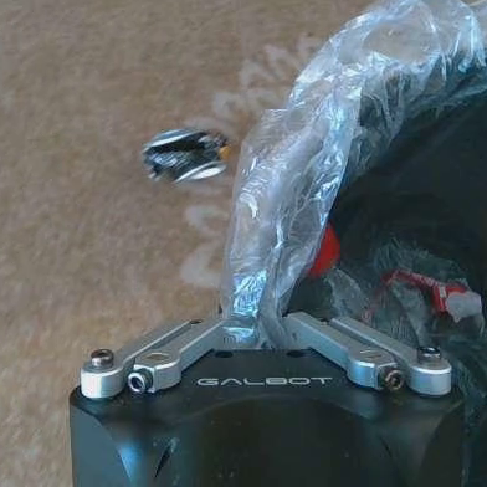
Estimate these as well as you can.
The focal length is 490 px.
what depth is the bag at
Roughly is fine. about 167 mm
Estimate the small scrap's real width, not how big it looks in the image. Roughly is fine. about 47 mm
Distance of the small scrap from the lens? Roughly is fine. about 435 mm
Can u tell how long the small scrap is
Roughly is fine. about 79 mm
